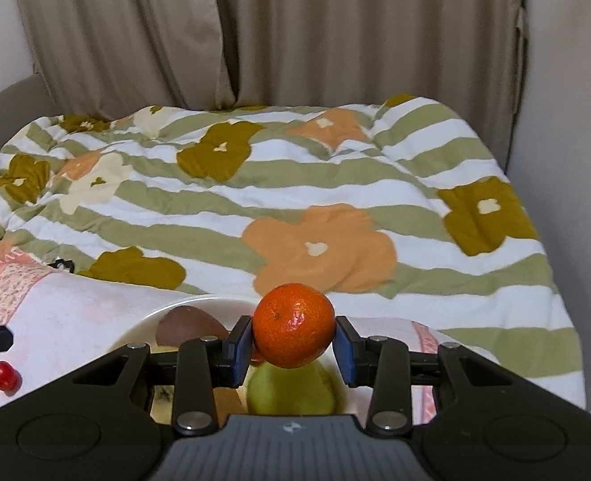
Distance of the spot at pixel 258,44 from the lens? Approx. 103.1 centimetres.
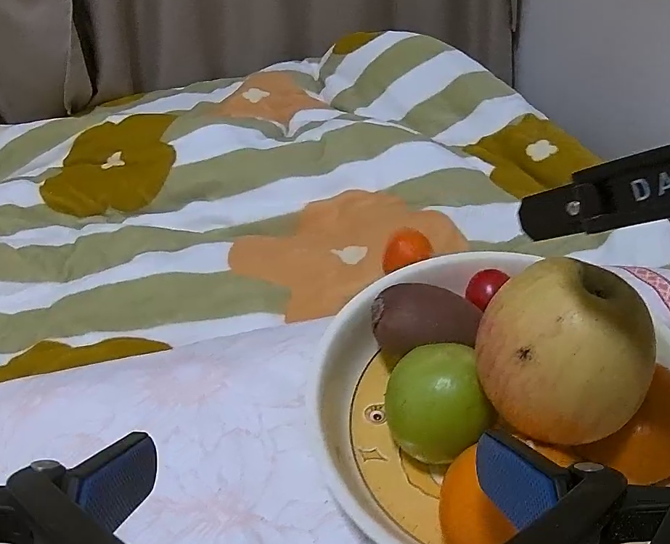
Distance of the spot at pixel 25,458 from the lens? Approx. 25.4 centimetres.
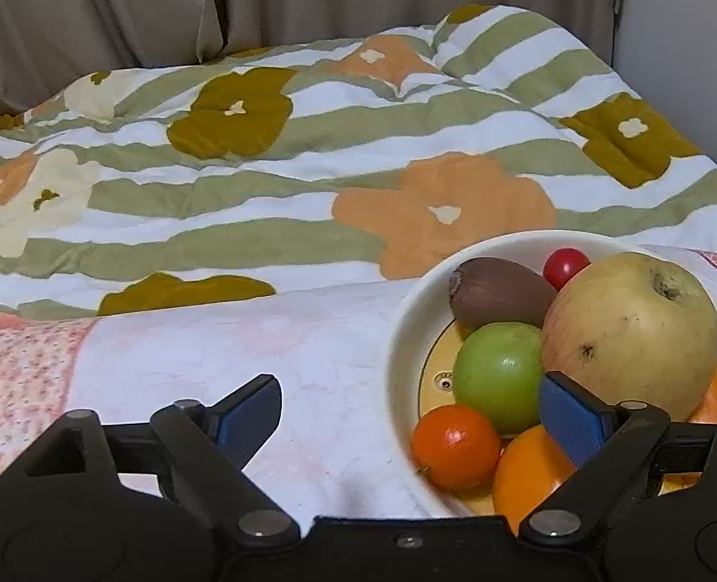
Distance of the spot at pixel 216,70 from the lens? Approx. 94.2 centimetres.
